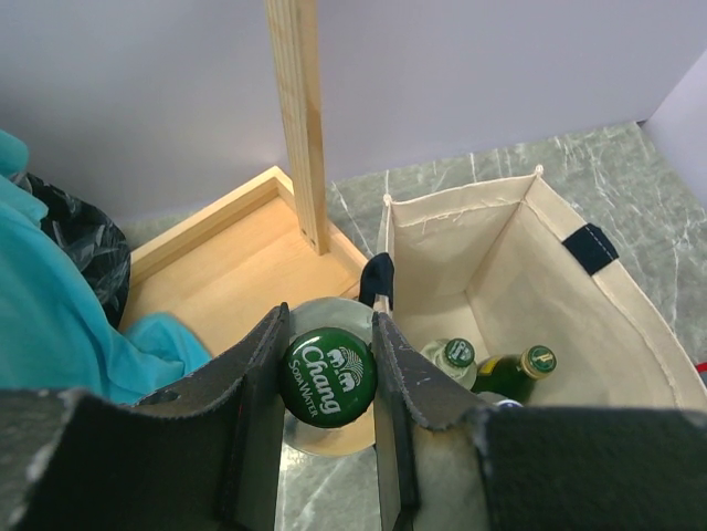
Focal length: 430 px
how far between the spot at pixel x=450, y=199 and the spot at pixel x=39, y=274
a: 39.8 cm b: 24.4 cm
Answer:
a
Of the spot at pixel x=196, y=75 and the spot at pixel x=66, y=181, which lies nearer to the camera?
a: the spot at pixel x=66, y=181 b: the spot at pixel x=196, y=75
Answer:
b
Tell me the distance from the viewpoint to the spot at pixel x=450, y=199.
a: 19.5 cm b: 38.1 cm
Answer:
b
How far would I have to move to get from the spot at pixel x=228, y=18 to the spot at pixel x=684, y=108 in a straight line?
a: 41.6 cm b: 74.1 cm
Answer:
b
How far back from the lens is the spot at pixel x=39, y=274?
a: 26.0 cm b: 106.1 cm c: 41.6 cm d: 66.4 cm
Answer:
c
